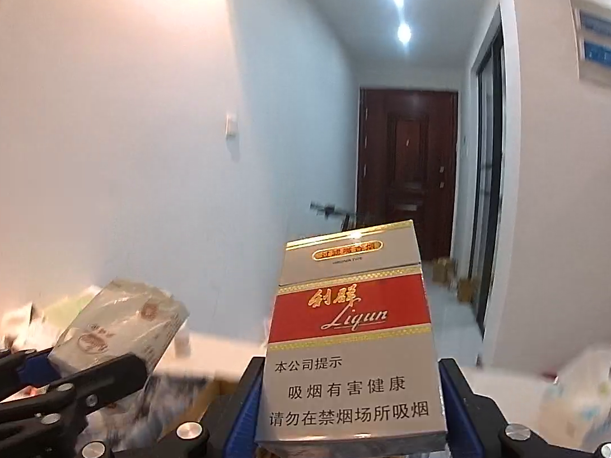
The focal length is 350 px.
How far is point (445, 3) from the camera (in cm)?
187.6
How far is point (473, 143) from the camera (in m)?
3.057
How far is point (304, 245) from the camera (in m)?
0.142
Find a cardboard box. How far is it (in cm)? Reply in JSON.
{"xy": [351, 385], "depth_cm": 9.6}
